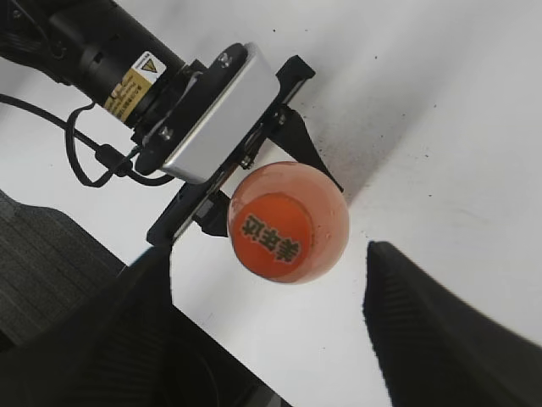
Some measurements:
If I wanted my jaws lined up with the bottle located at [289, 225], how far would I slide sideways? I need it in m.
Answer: 0.008 right
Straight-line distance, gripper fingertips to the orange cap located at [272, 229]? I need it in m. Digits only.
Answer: 0.026
